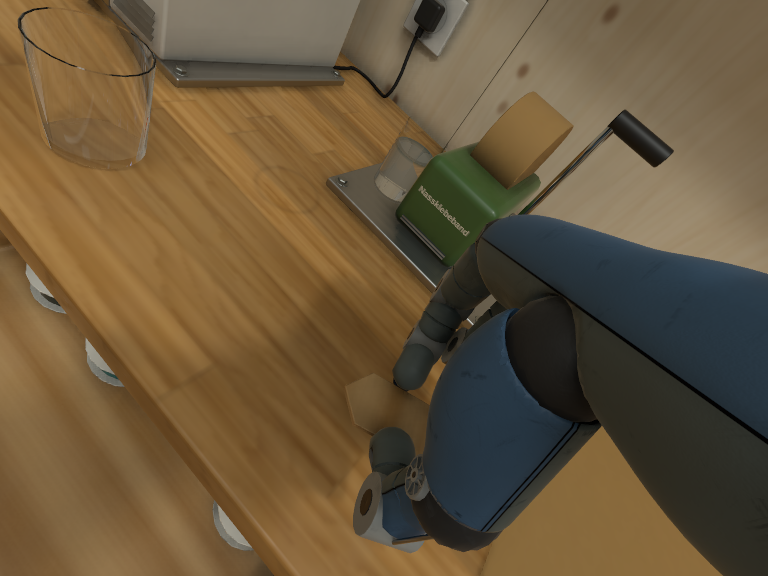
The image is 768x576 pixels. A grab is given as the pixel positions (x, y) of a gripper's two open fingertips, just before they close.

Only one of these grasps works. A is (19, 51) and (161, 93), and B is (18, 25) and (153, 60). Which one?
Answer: A

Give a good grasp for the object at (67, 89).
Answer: [[14, 62], [160, 95]]

